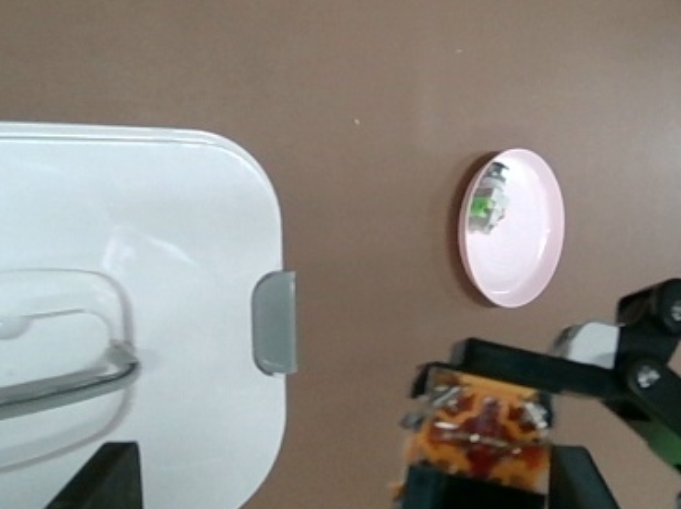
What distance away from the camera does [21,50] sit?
48.6cm

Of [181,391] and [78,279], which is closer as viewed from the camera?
[78,279]

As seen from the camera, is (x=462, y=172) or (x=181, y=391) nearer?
(x=181, y=391)

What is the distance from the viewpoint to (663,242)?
1061 millimetres

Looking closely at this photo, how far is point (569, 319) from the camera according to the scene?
0.917 meters

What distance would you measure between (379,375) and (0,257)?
43.4 centimetres

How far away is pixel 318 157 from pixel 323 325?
0.507 ft

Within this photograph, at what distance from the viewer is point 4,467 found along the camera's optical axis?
36.2 cm

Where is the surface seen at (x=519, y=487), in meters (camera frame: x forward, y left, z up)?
(0.160, -0.040, -0.052)

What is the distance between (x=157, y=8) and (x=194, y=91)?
0.067 metres

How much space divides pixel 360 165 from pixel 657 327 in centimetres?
52.0

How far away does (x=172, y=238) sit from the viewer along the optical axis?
405 millimetres

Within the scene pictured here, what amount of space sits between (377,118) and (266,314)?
0.307 meters

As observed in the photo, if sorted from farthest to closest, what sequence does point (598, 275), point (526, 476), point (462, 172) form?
point (598, 275), point (462, 172), point (526, 476)

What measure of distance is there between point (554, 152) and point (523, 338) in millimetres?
233

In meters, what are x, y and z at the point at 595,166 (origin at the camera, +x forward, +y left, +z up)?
(0.927, -0.340, 0.117)

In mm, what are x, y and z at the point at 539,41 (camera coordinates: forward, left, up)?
(833, -240, 257)

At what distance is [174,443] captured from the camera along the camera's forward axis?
1.368 feet

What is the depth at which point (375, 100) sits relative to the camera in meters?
0.682

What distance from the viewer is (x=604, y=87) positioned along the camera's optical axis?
0.929m

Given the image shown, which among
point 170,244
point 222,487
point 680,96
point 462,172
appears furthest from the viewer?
point 680,96

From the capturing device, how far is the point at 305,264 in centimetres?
64.8
